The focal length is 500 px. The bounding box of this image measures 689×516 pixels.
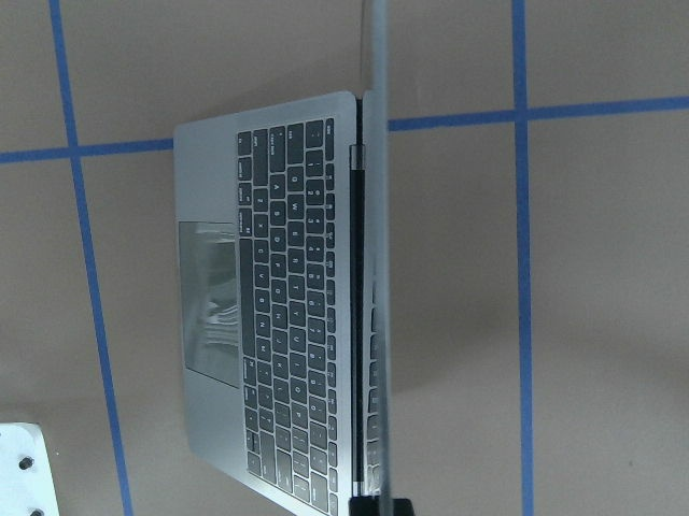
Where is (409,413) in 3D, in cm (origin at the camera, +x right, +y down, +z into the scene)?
(5.9, 13.8, 45.0)

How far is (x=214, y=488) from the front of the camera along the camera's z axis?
50.0 cm

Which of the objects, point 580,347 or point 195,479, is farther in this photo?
point 195,479

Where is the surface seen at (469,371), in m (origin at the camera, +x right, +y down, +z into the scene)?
(0.110, 0.098, 0.438)

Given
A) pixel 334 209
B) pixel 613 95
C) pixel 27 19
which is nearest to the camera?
pixel 334 209

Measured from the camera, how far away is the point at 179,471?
1.650ft

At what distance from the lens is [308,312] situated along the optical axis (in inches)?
14.45

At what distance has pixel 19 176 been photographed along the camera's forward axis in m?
0.48

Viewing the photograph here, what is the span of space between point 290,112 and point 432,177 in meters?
0.14

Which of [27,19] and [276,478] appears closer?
[276,478]

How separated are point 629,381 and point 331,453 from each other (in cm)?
26.2

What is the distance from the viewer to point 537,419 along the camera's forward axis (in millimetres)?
437

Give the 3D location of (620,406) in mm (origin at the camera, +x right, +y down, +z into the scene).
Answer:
(236, 126, 426)

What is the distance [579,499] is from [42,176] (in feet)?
1.90

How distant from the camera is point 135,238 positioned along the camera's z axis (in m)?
0.47

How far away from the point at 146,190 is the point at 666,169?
44.6cm

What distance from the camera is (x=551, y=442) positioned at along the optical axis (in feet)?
1.44

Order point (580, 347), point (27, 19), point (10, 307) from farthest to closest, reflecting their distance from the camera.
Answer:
point (10, 307) → point (27, 19) → point (580, 347)

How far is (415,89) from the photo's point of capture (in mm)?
418

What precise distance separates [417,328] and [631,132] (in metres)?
0.23

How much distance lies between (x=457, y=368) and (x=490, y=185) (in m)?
0.16

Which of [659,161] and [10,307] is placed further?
[10,307]

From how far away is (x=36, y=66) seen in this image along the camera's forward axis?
0.46 meters
